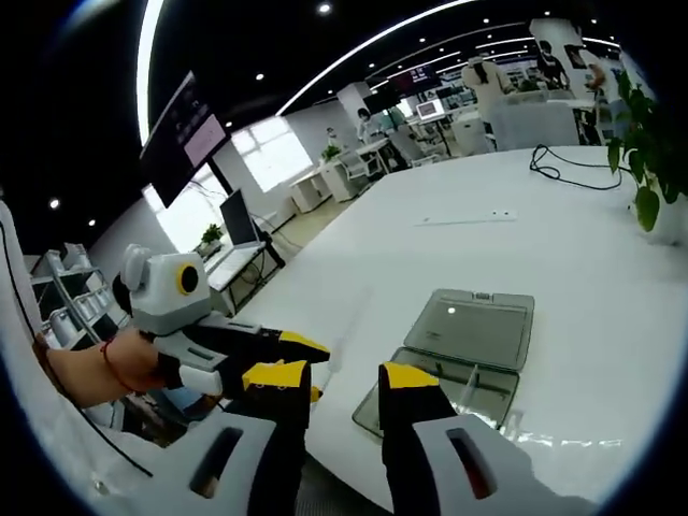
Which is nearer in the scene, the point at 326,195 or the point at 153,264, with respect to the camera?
the point at 153,264

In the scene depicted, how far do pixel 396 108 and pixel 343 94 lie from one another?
8.730 ft

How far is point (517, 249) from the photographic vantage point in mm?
336

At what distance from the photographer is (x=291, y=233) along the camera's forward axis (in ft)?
13.755

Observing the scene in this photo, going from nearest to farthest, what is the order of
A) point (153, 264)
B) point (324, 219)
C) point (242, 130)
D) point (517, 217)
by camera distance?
point (153, 264), point (517, 217), point (324, 219), point (242, 130)

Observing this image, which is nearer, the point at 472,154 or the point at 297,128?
the point at 472,154

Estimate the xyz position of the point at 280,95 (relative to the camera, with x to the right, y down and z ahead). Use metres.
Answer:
(-1.460, -3.756, 3.923)

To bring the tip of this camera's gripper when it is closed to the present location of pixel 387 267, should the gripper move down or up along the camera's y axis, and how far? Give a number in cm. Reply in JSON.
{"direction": "up", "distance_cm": 5.2}

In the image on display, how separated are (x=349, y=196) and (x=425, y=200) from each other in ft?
10.660

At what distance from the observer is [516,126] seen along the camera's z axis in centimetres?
65.6

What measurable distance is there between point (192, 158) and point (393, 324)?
899mm

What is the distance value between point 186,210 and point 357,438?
16.905 feet

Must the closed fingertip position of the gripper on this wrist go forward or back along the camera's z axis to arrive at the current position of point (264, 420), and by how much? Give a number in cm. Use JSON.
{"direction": "back", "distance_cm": 6.9}

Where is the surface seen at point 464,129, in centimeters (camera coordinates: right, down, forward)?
(132.5, -147.8, 194.7)

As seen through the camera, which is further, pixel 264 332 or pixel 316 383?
pixel 316 383

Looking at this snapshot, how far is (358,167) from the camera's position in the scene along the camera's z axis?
337.4 cm

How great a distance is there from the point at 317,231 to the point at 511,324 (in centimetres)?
338.9

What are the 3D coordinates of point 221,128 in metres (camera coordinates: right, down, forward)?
(-0.412, -0.450, 0.581)

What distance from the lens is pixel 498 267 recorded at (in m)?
0.337

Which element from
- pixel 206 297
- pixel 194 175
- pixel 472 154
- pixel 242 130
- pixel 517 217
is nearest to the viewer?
pixel 206 297

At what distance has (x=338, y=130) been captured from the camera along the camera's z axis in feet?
19.219

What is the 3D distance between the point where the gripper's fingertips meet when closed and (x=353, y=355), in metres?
0.249

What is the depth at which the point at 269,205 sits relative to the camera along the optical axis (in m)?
4.891

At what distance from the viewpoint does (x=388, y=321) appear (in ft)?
1.243

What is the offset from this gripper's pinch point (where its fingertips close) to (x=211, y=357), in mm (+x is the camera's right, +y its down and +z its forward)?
(-95, 3, 0)

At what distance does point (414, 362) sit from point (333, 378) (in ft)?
0.449

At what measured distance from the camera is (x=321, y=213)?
4323 mm
